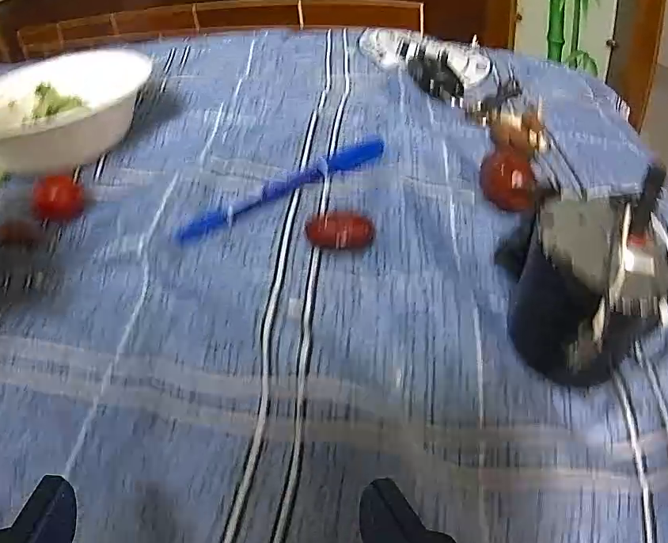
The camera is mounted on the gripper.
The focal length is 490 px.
How far from the camera would you say the spot at pixel (309, 170) is? Roughly is fine. Spell it out. -> twenty-seven centimetres
Distance of the spot at pixel (394, 448) from the lens? Roughly is fine. Spell it out. -> sixteen centimetres
Which object, the spot at pixel (411, 366) or the spot at pixel (189, 453), has more distance to the camera? -> the spot at pixel (411, 366)
Less than 10 centimetres from the camera: is that where the spot at pixel (258, 489) is? Return a boolean. -> false
Say how far the spot at pixel (394, 448) is from the spot at pixel (189, 453). Roughly is fine. Spell it out. -> seven centimetres
Identify the one closer to the camera: the spot at pixel (203, 58) or the spot at pixel (141, 326). -> the spot at pixel (141, 326)
Roughly how far is the spot at pixel (141, 326) from the spot at pixel (411, 366) in the actual scene? Roughly is fine. Spell it out. -> eleven centimetres
Using depth, how far is the spot at pixel (309, 170) from the spot at pixel (203, 58)? Roughly is fine. Spell it out. -> twenty-three centimetres
